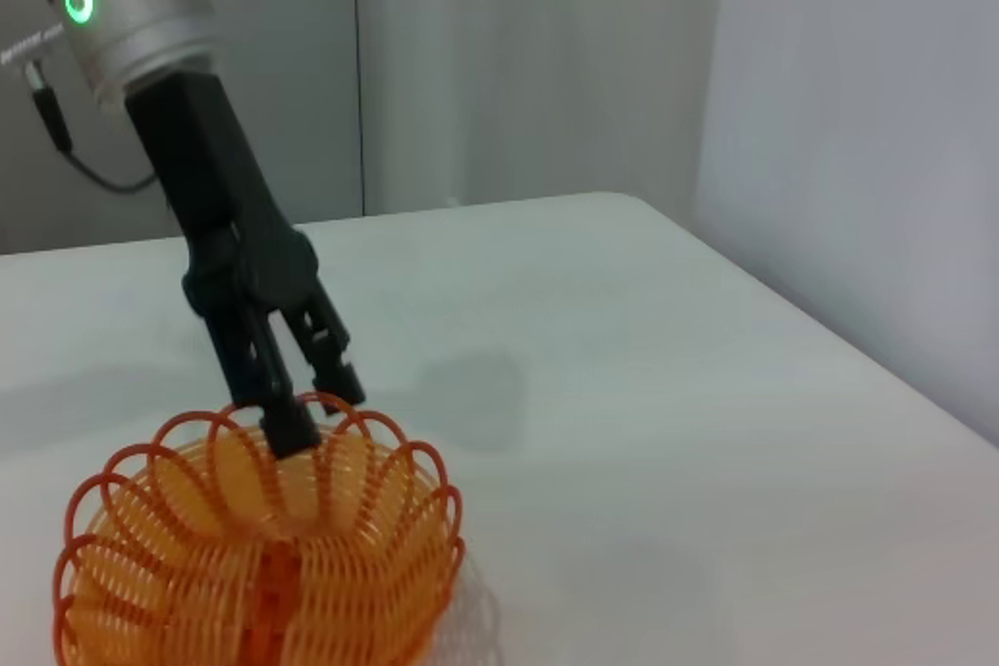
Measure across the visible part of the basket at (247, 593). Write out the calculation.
Real size: about 15.0 cm
Edges: (54, 619), (463, 554)
Size in pixels = sqrt((463 - 54)^2 + (619 - 554)^2) = 414 px
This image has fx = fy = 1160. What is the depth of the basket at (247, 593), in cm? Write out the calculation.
Distance = focal length * real size / size in pixels = 1160 * 15.0 / 414 = 42.0 cm
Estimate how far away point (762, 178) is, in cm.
78.2
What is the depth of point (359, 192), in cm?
227.5
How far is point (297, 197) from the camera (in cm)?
226.4
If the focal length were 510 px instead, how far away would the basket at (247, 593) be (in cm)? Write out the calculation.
Distance = focal length * real size / size in pixels = 510 * 15.0 / 414 = 18.5 cm
